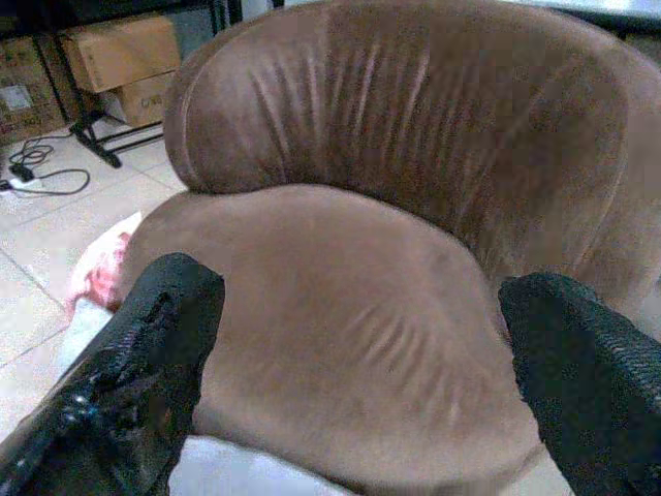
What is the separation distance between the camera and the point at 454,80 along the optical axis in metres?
0.708

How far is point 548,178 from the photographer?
1.830ft

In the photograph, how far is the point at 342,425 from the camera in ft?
1.566

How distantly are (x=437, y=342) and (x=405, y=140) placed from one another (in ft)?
1.270

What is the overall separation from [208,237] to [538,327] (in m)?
0.663

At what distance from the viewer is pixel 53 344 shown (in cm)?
102.2

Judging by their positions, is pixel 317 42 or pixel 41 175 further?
pixel 41 175

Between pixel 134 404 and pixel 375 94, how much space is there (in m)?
0.795

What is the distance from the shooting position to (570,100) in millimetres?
576

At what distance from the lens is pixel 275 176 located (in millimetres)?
891

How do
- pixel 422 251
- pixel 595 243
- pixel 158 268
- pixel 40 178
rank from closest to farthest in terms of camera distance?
pixel 158 268, pixel 595 243, pixel 422 251, pixel 40 178

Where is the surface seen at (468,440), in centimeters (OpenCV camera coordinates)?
(15.9, 22.5, 48.0)

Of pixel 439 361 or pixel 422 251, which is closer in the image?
pixel 439 361

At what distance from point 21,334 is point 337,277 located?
35.38 inches

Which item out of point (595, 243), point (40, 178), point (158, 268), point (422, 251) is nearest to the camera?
point (158, 268)

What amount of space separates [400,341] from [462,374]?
0.087m

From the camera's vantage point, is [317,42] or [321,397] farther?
[317,42]

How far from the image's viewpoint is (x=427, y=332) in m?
0.569

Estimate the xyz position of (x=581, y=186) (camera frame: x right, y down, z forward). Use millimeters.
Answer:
(305, -70, 505)

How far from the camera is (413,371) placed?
1.715 feet

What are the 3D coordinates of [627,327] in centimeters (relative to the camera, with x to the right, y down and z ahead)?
(5.1, 1.4, 7.2)

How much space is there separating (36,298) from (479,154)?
117.4 cm

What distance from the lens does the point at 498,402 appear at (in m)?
0.514
